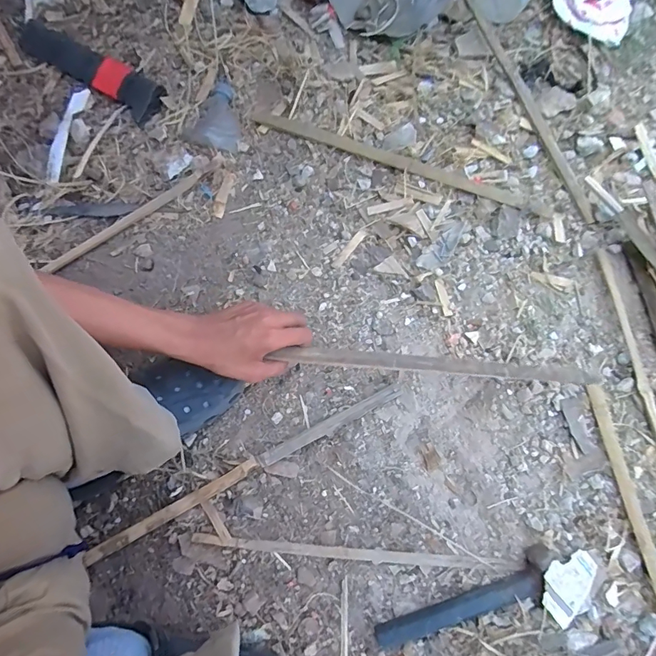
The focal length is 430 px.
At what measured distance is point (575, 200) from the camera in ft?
2.221

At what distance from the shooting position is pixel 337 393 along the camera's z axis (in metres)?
0.606

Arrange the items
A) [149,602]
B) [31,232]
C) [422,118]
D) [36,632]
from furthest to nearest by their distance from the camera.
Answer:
1. [422,118]
2. [31,232]
3. [149,602]
4. [36,632]

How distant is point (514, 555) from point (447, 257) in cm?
41.1

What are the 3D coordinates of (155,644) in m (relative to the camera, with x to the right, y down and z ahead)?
(-0.185, 0.338, 0.458)

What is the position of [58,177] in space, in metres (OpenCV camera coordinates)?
(-0.431, -0.240, 0.685)

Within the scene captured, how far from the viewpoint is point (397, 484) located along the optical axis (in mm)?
574

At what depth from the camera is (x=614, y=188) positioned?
2.227 ft

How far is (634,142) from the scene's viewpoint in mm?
687

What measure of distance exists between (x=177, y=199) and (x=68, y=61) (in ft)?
1.102

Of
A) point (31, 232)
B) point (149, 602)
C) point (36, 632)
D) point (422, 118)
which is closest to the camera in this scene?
point (36, 632)

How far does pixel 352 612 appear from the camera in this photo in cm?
53.1

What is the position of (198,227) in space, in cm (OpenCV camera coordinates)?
(-20.4, -15.8, 67.5)

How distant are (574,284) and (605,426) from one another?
0.209m

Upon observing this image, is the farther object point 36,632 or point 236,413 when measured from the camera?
point 236,413

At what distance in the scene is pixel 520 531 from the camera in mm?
545

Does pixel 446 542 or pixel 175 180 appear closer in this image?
pixel 446 542

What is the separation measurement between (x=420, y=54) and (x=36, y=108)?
2.167ft

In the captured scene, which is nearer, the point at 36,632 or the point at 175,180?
the point at 36,632

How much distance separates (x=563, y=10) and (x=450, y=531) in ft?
2.866

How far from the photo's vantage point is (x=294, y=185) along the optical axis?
0.694 meters

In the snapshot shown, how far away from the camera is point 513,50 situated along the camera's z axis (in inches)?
29.95

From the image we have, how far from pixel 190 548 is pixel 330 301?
15.02 inches
